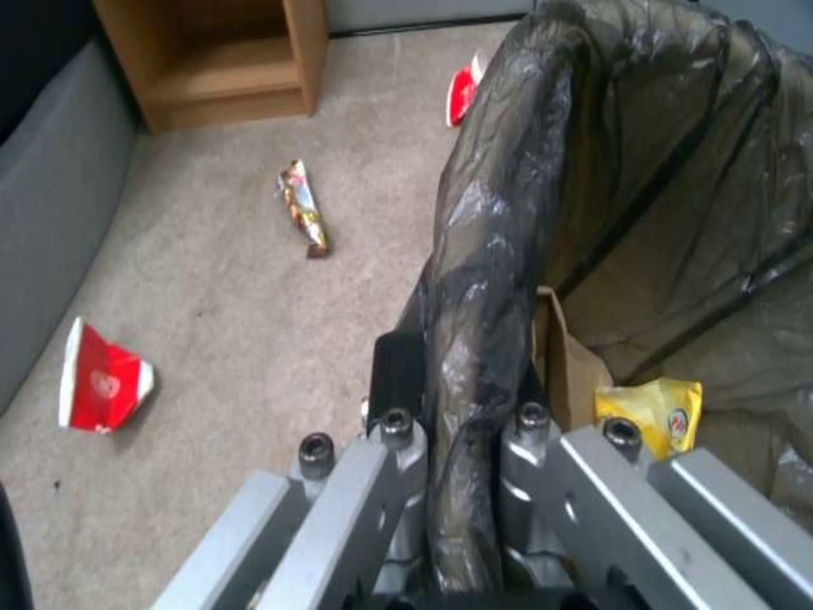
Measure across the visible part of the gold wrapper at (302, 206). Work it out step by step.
Actual size ≈ 18.1 cm
Edges: (289, 166), (319, 258)
Size in the image = √((319 - 289)² + (258 - 166)²) = 97 px
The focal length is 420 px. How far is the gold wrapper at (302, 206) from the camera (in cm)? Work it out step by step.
Depth = focal length × actual size / size in the image = 420 × 18.1 / 97 = 78.4 cm
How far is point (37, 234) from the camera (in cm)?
66.7
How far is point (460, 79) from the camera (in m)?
0.925
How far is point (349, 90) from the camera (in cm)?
101.6
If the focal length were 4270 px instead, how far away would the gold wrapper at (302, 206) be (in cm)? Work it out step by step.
Depth = focal length × actual size / size in the image = 4270 × 18.1 / 97 = 796.8 cm
